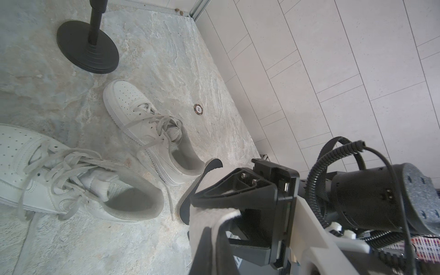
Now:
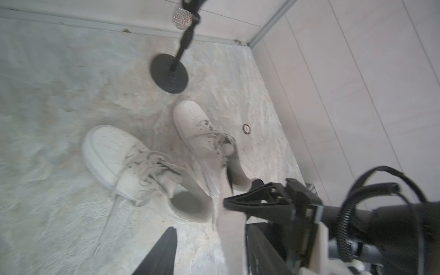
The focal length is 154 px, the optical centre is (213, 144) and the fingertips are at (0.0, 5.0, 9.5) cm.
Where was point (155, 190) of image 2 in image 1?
[80, 197]
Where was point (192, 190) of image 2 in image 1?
[138, 185]
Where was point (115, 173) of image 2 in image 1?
[16, 186]
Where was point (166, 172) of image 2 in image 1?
[94, 172]
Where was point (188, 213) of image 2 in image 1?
[134, 213]
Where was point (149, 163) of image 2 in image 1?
[65, 165]
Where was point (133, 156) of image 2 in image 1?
[40, 160]
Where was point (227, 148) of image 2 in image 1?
[173, 132]
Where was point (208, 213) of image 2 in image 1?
[158, 207]
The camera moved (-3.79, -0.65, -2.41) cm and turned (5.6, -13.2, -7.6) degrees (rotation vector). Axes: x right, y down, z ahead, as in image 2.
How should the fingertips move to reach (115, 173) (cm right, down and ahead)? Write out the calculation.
In image 1: (16, 186)
Lens distortion: small
Without the rotation = (16, 186) rotated by (-5.6, 13.2, 7.6) degrees = (83, 172)
Parallax in x = 83 - 115 = -32 px
Pixels from centre = 83 - 213 = -130 px
Depth = (focal length * move right - pixels from centre * move ahead) / parallax = (154 * (-3.79) - (-130) * (-2.41)) / (-32) = (-583.66 - 313.3) / (-32) = -896.96 / (-32) = 28.0 cm
Right of the camera ≈ -17.9 cm
Down from the camera ≈ 4.9 cm
Offset = (right, down, depth) - fingertips = (-17.9, 4.9, 28.0) - (0.0, 5.0, 9.5) = (-17.9, -0.1, 18.5) cm
Between the fingers? no
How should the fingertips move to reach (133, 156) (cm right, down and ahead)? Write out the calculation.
In image 1: (40, 160)
Lens distortion: small
Without the rotation = (40, 160) rotated by (-5.6, 13.2, 7.6) degrees = (102, 154)
Parallax in x = 102 - 133 = -31 px
Pixels from centre = 102 - 213 = -111 px
Depth = (focal length * move right - pixels from centre * move ahead) / parallax = (154 * (-3.79) - (-111) * (-2.41)) / (-31) = (-583.66 - 267.51) / (-31) = -851.17 / (-31) = 27.5 cm
Right of the camera = (x - centre x) * depth / focal length = (133 - 213) * 27.5 / 154 = -14.3 cm
Down from the camera = (y - centre y) * depth / focal length = (156 - 144) * 27.5 / 154 = 2.1 cm
Offset = (right, down, depth) - fingertips = (-14.3, 2.1, 27.5) - (0.0, 5.0, 9.5) = (-14.3, -2.9, 18.0) cm
Between the fingers? no
